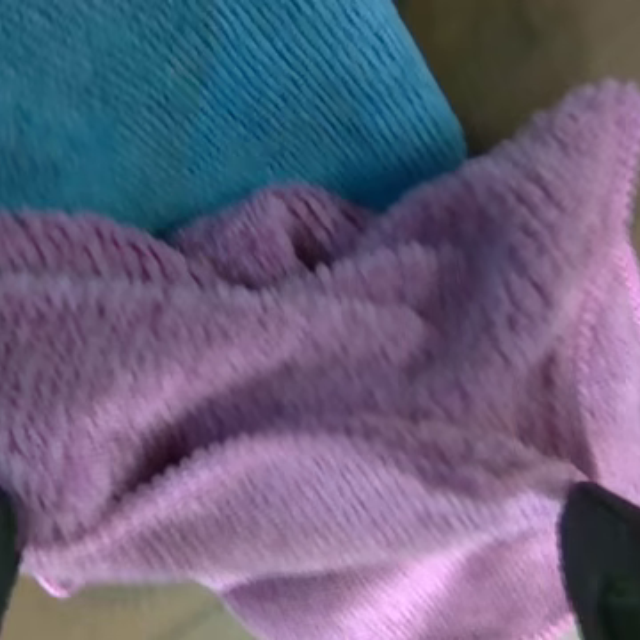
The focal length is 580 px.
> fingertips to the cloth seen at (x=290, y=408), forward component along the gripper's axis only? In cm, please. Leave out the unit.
1.1
